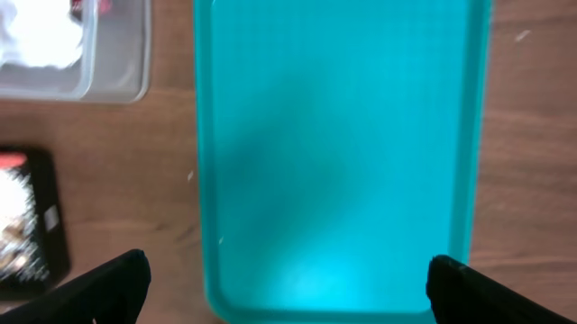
> How far above or below the gripper's pointing line does the teal tray seen at 339,80 sit in the in-hand camera?
12 millimeters up
> can u tell if the teal tray seen at 339,80 is left or right of gripper
right
> After a 600 millimeters push forward along its pointing axis, is the end effector still shy of the teal tray seen at 339,80?
no
